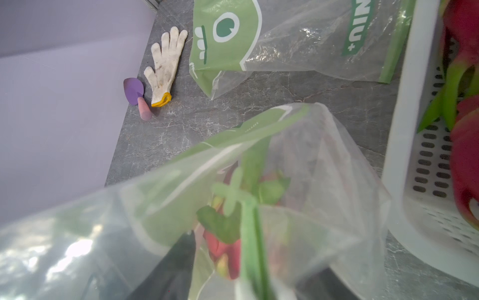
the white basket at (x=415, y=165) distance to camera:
19 cm
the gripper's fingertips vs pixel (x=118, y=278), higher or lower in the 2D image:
Higher
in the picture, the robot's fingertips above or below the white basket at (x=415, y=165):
Below
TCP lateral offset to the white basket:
Right: 20 cm
